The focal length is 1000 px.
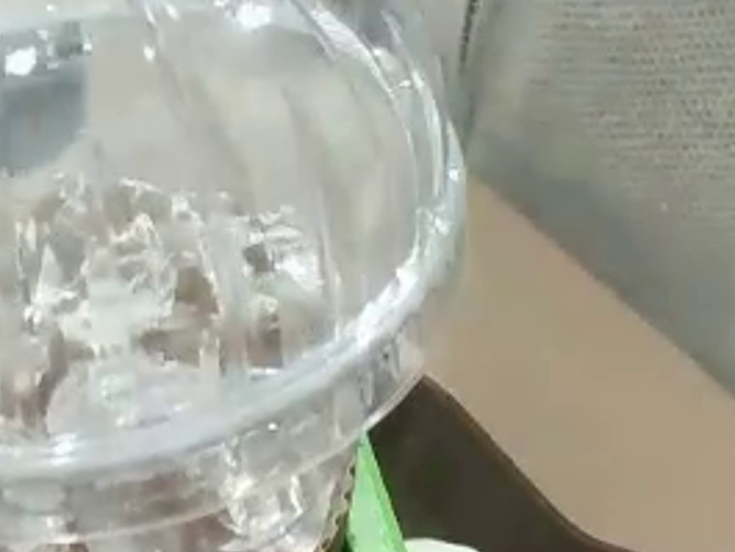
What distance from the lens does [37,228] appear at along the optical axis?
81 mm

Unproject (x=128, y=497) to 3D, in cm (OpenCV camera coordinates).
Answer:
(-2.0, 2.0, 8.4)

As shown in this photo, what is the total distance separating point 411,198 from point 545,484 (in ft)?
0.745

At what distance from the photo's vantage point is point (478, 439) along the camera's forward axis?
0.279 m

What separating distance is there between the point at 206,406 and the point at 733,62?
0.301 m

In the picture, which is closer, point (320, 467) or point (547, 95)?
point (320, 467)

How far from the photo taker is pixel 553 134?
41.1 cm

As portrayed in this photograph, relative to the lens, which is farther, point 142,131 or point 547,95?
point 547,95

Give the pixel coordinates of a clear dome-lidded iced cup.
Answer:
(73, 201)

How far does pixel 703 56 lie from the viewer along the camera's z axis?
343 mm

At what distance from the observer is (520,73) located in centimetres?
41.6

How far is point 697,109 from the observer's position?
13.86 inches

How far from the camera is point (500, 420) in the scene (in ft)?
1.059

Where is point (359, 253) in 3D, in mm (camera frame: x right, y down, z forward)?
(-1, -2, 91)

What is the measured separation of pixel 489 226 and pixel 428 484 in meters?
0.136

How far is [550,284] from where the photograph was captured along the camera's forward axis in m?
0.371

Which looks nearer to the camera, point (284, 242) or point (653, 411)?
point (284, 242)
